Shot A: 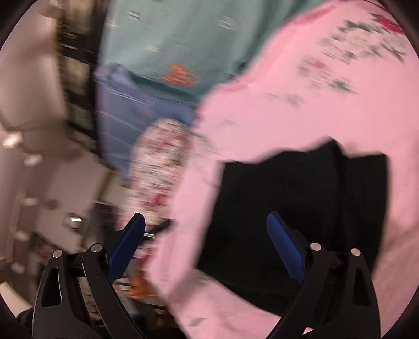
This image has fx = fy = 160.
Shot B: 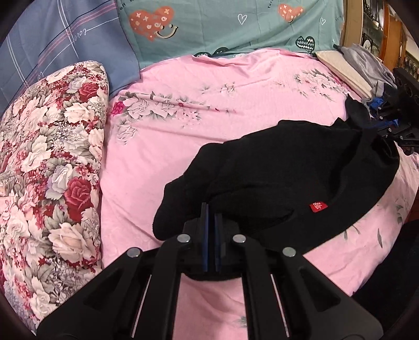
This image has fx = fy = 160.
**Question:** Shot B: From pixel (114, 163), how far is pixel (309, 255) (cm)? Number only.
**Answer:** 38.7

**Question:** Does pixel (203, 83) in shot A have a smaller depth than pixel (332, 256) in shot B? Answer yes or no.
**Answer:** No

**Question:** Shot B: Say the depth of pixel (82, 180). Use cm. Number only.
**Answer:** 21.4

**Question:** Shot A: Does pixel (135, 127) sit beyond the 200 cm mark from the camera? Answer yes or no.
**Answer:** No

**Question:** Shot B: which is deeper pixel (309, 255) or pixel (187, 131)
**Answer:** pixel (187, 131)

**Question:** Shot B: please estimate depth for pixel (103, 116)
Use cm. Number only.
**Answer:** 32.4

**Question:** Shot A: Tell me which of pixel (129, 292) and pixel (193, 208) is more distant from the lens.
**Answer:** pixel (193, 208)

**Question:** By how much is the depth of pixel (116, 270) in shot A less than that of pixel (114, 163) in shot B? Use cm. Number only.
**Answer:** 23.6

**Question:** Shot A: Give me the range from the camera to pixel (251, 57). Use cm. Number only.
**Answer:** 46.1

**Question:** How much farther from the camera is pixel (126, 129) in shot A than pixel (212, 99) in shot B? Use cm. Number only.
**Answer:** 66.2

